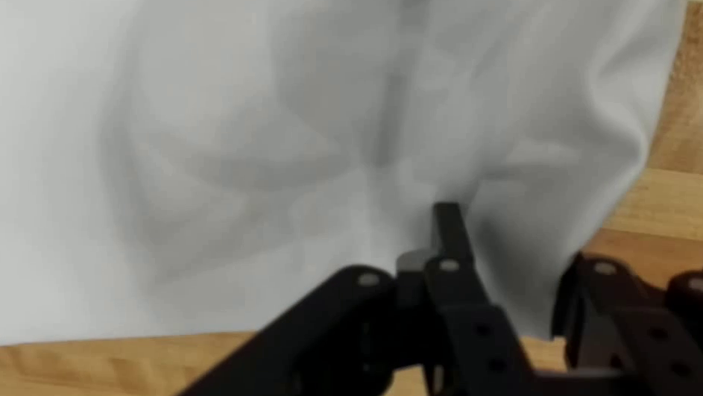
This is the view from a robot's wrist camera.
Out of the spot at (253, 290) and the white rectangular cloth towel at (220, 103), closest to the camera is the white rectangular cloth towel at (220, 103).
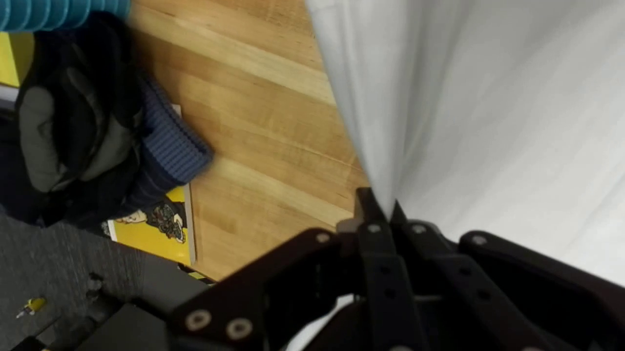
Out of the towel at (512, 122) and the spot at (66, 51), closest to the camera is the towel at (512, 122).
